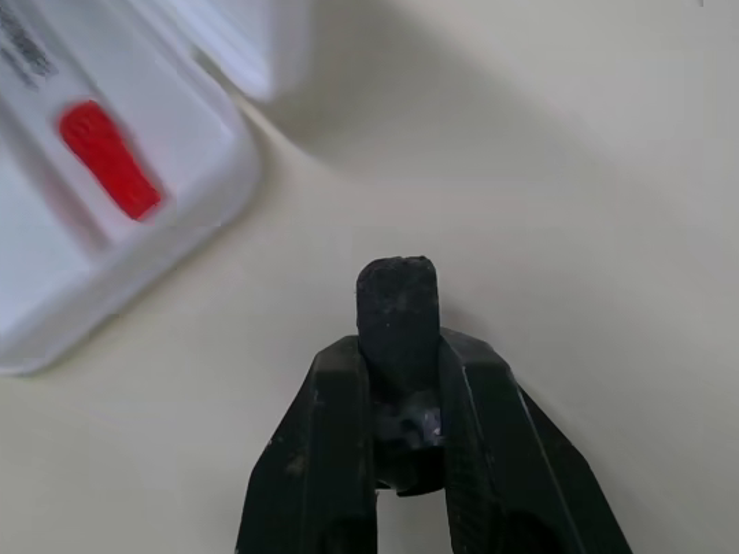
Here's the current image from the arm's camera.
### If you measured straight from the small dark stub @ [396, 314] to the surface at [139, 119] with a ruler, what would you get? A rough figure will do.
~97 millimeters

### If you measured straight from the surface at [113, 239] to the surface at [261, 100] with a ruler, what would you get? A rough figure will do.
~52 millimeters

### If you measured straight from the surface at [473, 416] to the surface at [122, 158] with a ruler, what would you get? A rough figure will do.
~115 millimeters

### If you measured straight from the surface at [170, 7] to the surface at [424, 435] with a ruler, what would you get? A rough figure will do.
~127 millimeters

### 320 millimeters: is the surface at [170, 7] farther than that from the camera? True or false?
false

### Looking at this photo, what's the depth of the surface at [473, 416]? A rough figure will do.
~69 millimeters

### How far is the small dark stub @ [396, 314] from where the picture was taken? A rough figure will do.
~89 millimeters

